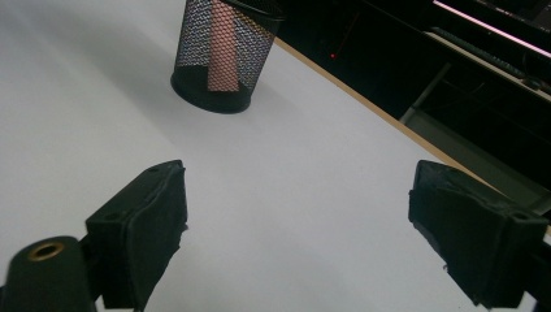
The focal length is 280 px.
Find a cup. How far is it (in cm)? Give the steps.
Pixel: (224, 55)
Opposite edges: (179, 43), (264, 60)
Size in the image = √((264 − 179)² + (60 − 43)²) = 87 px
Real size ≈ 7.6 cm
Depth = focal length × real size ÷ size in the image = 280 × 7.6 ÷ 87 = 24.5 cm
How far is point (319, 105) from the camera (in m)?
0.38
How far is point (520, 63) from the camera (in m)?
1.27
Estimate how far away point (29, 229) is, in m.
0.13
